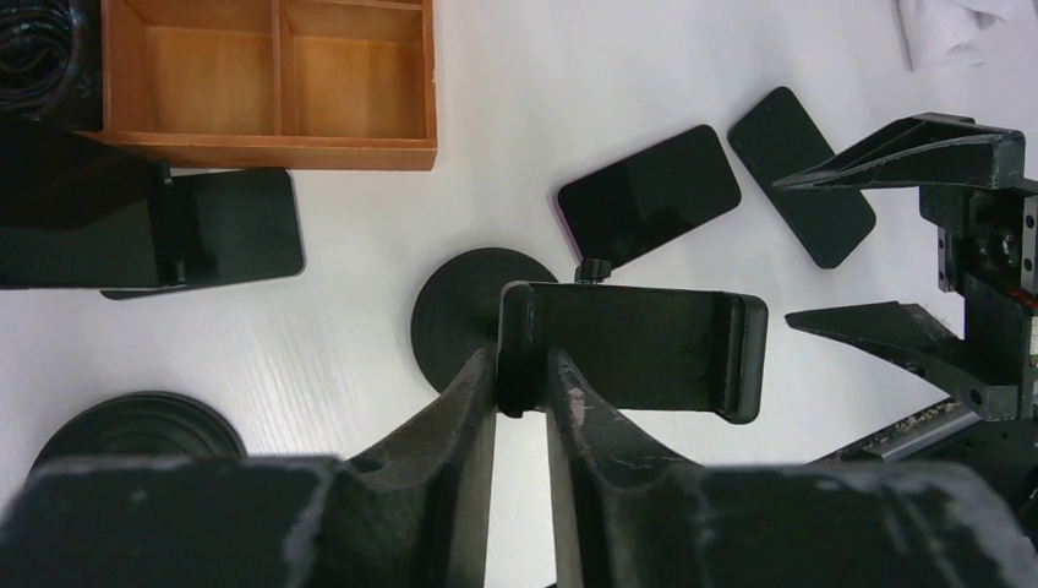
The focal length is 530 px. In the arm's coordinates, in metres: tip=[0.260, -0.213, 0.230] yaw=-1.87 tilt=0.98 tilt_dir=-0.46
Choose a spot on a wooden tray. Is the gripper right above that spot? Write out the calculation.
Wooden tray: pixel (253, 82)
Spot straight below the gripper: (520, 361)
Offset right in the picture ~ -0.126 m
Offset up in the picture ~ 0.170 m
Picture right, in the arm's axes = (cos(yaw), sin(yaw)) = (cos(-1.87), sin(-1.87)) = (-0.295, -0.956)
Picture up, in the arm's axes = (-sin(yaw), cos(yaw)) = (0.956, -0.295)
Move = offset right * picture right + offset up * picture up = -0.126 * (-0.295, -0.956) + 0.170 * (0.956, -0.295) = (0.200, 0.070) m
New position = tip + move = (0.260, -0.213) + (0.200, 0.070) = (0.460, -0.143) m
Length of the move = sqrt(0.200**2 + 0.070**2) = 0.212 m
Lined up (within 0.02 m)? 0.212 >= 0.02, so no
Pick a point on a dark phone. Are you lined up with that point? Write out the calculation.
Dark phone: pixel (665, 190)
Spot straight below the gripper: (520, 361)
Offset right in the picture ~ 0.161 m
Offset up in the picture ~ 0.116 m
Picture right, in the arm's axes = (cos(yaw), sin(yaw)) = (cos(-1.87), sin(-1.87)) = (-0.295, -0.956)
Picture up, in the arm's axes = (-sin(yaw), cos(yaw)) = (0.956, -0.295)
Move = offset right * picture right + offset up * picture up = 0.161 * (-0.295, -0.956) + 0.116 * (0.956, -0.295) = (0.063, -0.188) m
New position = tip + move = (0.260, -0.213) + (0.063, -0.188) = (0.323, -0.401) m
Length of the move = sqrt(0.063**2 + (-0.188)**2) = 0.198 m
Lined up (within 0.02 m)? 0.198 >= 0.02, so no
